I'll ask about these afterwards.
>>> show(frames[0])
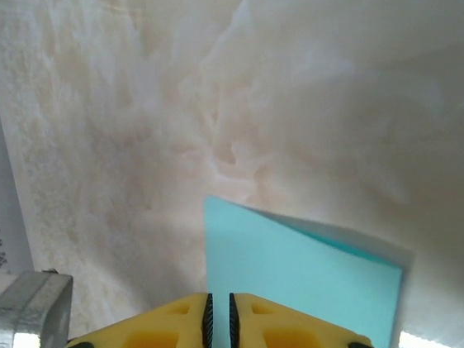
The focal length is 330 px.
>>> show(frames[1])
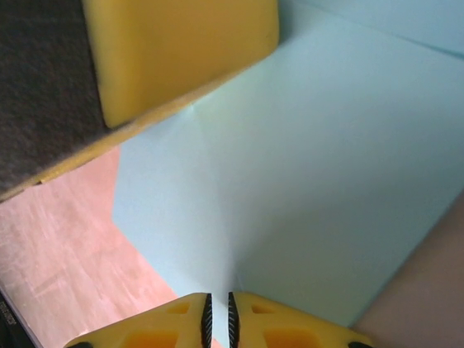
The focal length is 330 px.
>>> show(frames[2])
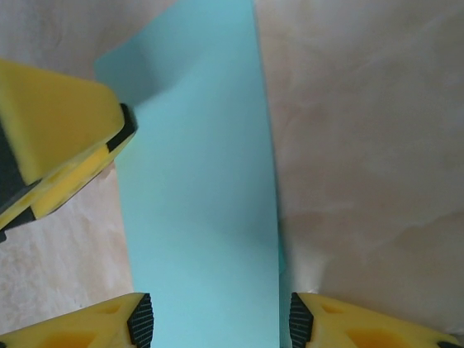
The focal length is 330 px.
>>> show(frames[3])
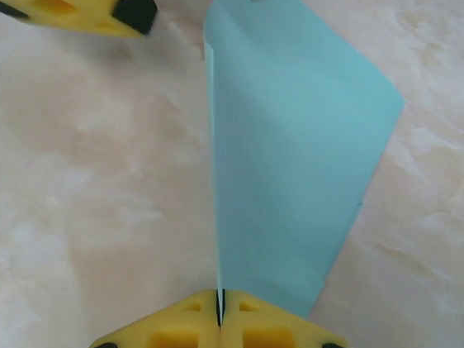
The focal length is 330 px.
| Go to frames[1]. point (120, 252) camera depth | 5.4 inches |
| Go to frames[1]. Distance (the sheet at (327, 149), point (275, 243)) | 1.1 inches |
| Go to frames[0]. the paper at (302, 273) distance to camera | 5.0 inches |
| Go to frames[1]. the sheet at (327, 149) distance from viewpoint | 2.7 inches |
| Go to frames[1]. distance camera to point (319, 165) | 2.7 inches |
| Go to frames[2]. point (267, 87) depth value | 3.9 inches |
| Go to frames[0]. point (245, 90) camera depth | 5.2 inches |
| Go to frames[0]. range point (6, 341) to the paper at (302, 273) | 4.7 inches |
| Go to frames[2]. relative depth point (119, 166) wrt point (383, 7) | 3.4 inches |
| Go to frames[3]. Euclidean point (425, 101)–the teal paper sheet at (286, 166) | 3.5 inches |
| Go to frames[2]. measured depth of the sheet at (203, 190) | 4.9 inches |
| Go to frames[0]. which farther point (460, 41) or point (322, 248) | point (322, 248) |
